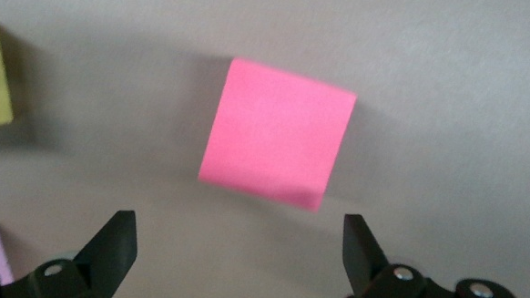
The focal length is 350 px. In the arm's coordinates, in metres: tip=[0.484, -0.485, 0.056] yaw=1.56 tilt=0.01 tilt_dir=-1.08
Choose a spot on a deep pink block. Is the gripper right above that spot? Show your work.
Deep pink block: at (280, 122)
Where the gripper would land: (247, 187)
Offset right in the picture: about 0.020 m
Offset up in the picture: about 0.051 m
Picture right, in the arm's axes = (cos(yaw), sin(yaw)) = (cos(1.56), sin(1.56)) = (0.011, 1.000)
Picture up, in the arm's axes = (-sin(yaw), cos(yaw)) = (-1.000, 0.011)
Move = offset right * picture right + offset up * picture up = 0.020 * (0.011, 1.000) + 0.051 * (-1.000, 0.011) = (-0.051, 0.021) m
Goal = tip + move = (0.484, -0.485) + (-0.051, 0.021) = (0.433, -0.464) m
Distance to move = sqrt((-0.051)^2 + 0.021^2) = 0.055 m
Lined up (within 0.02 m)? 0.055 >= 0.02, so no
